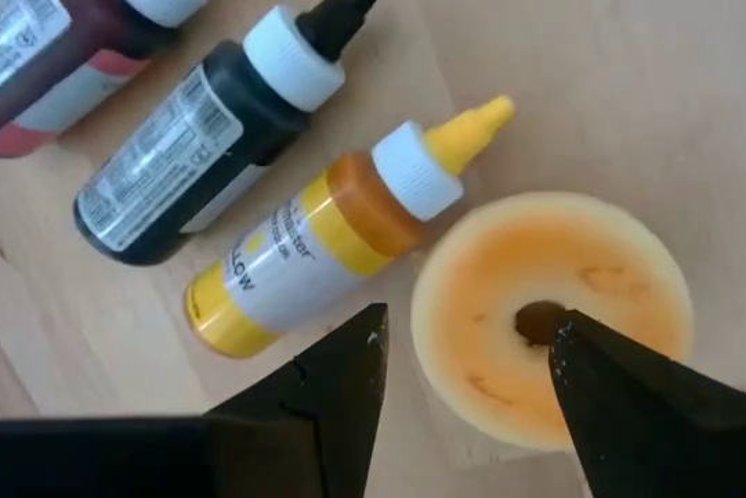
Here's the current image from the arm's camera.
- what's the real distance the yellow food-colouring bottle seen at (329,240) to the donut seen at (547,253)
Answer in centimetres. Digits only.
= 6.2
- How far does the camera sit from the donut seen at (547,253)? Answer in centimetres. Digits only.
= 12.3
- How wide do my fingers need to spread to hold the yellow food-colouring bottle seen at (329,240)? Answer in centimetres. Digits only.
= 3.2
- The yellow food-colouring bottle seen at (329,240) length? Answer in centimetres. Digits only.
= 11.9
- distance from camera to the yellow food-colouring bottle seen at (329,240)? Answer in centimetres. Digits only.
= 13.0
